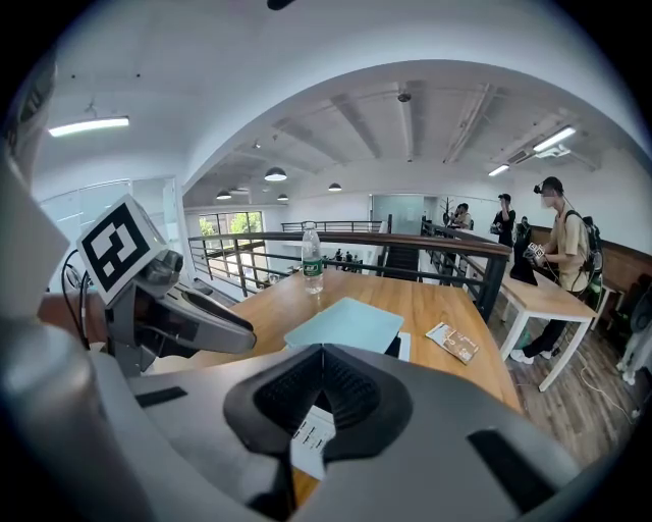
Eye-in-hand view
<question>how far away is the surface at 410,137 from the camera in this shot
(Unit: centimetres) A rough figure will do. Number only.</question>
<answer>301</answer>
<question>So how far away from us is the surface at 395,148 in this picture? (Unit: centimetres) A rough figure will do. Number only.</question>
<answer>382</answer>
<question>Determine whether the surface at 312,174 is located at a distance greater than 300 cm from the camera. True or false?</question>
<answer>true</answer>
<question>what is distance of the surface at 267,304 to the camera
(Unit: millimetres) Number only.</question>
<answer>623</answer>
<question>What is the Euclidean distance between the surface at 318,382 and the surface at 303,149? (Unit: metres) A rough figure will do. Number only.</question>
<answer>5.10</answer>
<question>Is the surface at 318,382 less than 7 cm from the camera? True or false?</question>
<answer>false</answer>
